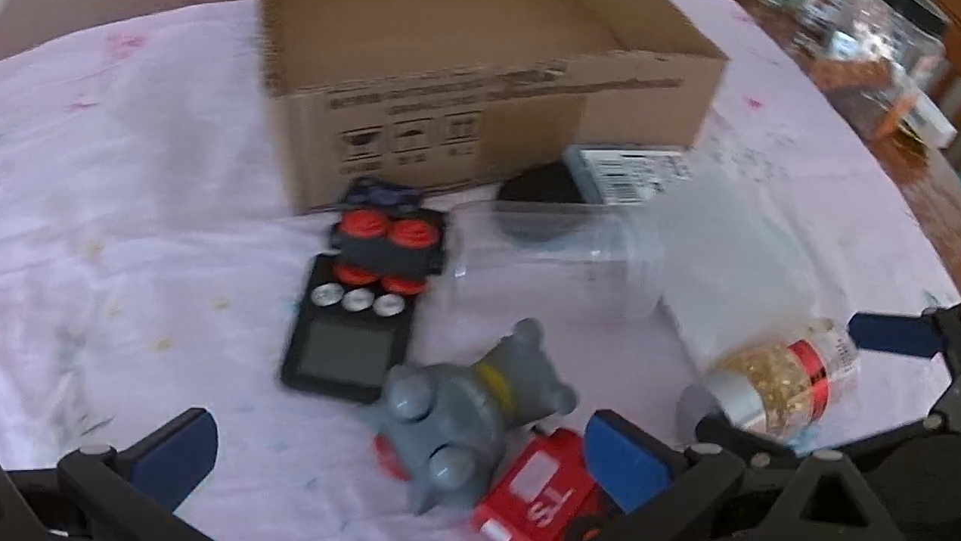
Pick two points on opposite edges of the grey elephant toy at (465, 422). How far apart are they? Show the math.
Actual span ≈ 6.6 cm
Edges: (396, 459), (558, 373)
Span in the image = √((558 − 396)² + (459 − 373)²) = 183 px
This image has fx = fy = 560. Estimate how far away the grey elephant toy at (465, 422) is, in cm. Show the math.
Depth = focal length × actual span ÷ span in the image = 560 × 6.6 ÷ 183 = 20.2 cm
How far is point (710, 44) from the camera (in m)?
0.269
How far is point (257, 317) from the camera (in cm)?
24.9
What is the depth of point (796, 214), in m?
0.301
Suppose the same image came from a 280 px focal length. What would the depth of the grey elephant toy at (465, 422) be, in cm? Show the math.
Depth = focal length × actual span ÷ span in the image = 280 × 6.6 ÷ 183 = 10.1 cm
